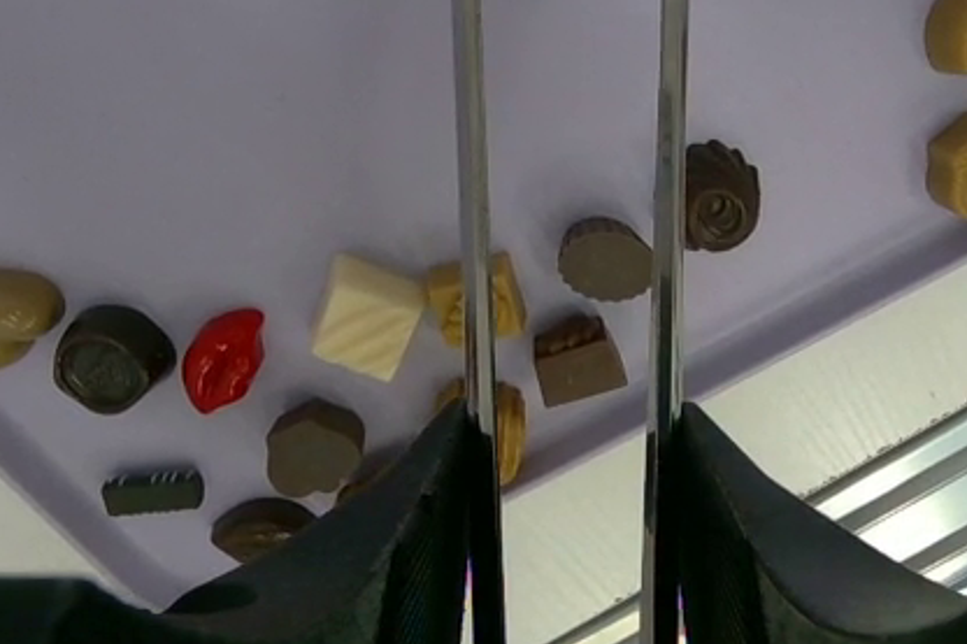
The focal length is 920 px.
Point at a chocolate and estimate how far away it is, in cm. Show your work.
Location: (721, 189)
Opposite edges: (722, 142), (722, 249)
Size in pixels = 249 − 142 = 107 px
Actual size ≈ 2.8 cm
Distance from the camera = focal length × actual size / size in pixels = 920 × 2.8 / 107 = 24.1 cm
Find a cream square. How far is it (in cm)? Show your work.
Location: (370, 312)
Opposite edges: (348, 368), (384, 270)
Size in pixels = √((384 − 348)² + (368 − 270)²) = 104 px
Actual size ≈ 2.8 cm
Distance from the camera = focal length × actual size / size in pixels = 920 × 2.8 / 104 = 24.8 cm
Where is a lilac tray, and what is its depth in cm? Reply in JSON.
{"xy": [149, 3], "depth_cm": 21.4}
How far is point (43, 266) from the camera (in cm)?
23.8
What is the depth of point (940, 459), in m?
0.29
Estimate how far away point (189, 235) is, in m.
0.24
